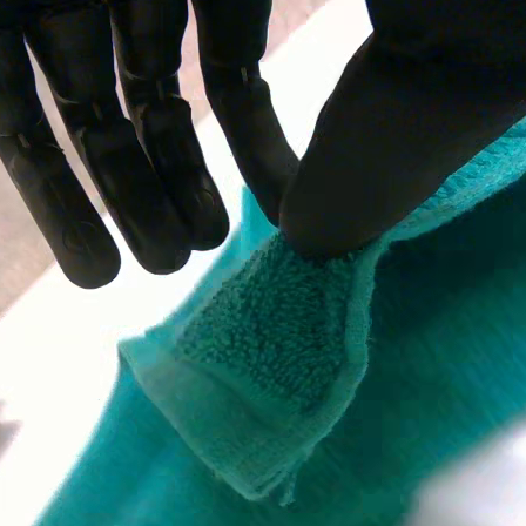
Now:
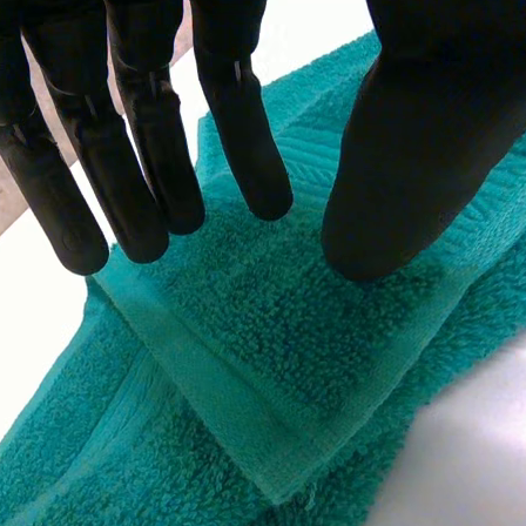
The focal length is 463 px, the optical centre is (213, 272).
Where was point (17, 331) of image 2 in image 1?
[71, 372]
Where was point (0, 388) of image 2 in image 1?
[58, 425]
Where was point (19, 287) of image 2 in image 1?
[71, 327]
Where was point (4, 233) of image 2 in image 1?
[53, 268]
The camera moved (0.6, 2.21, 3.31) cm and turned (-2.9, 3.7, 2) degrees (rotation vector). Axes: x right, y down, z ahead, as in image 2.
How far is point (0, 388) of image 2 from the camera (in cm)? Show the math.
In image 1: (58, 425)
Lens distortion: small
Without the rotation = (58, 425) rotated by (2.9, -3.7, -2) degrees = (32, 409)
Shift in x = 32 - 0 = 32 px
Pixels from centre = 32 - 213 = -181 px
Depth = (focal length · move right - pixels from centre · move ahead) / shift = (463 · 0.6 - (-181) · 3.31) / 32 = (277.8 - (-599.11)) / 32 = 876.91 / 32 = 27.4 cm
